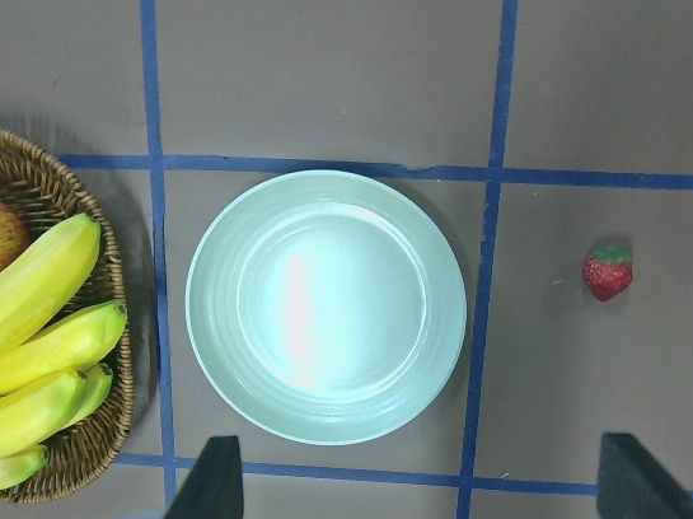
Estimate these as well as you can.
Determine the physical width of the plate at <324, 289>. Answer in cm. about 19.6 cm
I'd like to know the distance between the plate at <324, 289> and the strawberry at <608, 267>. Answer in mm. about 195 mm
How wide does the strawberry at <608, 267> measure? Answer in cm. about 3.2 cm
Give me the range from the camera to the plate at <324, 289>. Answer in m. about 0.429 m
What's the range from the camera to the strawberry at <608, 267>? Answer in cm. about 39.4 cm
